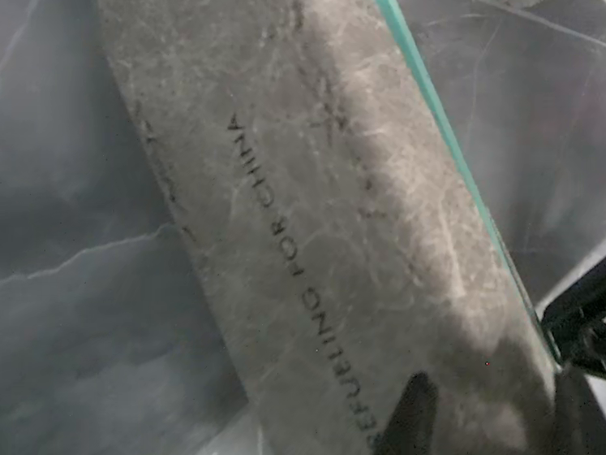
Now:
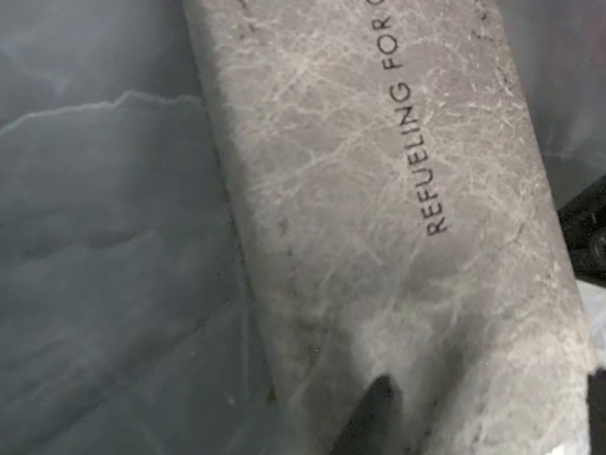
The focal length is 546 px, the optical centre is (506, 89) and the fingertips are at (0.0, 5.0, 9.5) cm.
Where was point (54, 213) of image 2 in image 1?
[102, 335]
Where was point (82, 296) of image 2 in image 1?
[123, 407]
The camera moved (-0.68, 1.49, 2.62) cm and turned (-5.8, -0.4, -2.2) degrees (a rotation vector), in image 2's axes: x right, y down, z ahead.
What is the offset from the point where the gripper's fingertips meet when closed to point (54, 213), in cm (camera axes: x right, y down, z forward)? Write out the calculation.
In image 1: (102, 335)
Lens distortion: small
Without the rotation = (102, 335) rotated by (5.8, 0.4, 2.2) degrees = (115, 255)
Disparity in x = 115 - 54 = 61 px
Pixels from centre = 115 - 506 = -391 px
Depth = (focal length * move right - pixels from centre * move ahead) / disparity = (546 * (-0.68) - (-391) * 2.62) / 61 = (-371.28 - (-1024.42)) / 61 = 653.14 / 61 = 10.7 cm
Right of the camera = (x - centre x) * depth / focal length = (54 - 506) * 10.7 / 546 = -8.9 cm
Down from the camera = (y - centre y) * depth / focal length = (213 - 89) * 10.7 / 546 = 2.4 cm
Offset = (right, down, depth) - fingertips = (-8.9, 2.4, 10.7) - (0.0, 5.0, 9.5) = (-8.9, -2.6, 1.2) cm
Is that point where the fingertips would close? no
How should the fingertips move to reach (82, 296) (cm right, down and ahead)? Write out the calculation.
In image 1: (123, 407)
Lens distortion: small
Without the rotation = (123, 407) rotated by (5.8, 0.4, 2.2) degrees = (137, 322)
Disparity in x = 137 - 82 = 55 px
Pixels from centre = 137 - 506 = -369 px
Depth = (focal length * move right - pixels from centre * move ahead) / disparity = (546 * (-0.68) - (-369) * 2.62) / 55 = (-371.28 - (-966.78)) / 55 = 595.5 / 55 = 10.8 cm
Right of the camera ≈ -8.4 cm
Down from the camera ≈ 3.8 cm
Offset = (right, down, depth) - fingertips = (-8.4, 3.8, 10.8) - (0.0, 5.0, 9.5) = (-8.4, -1.2, 1.3) cm
Is that point where the fingertips would close? no
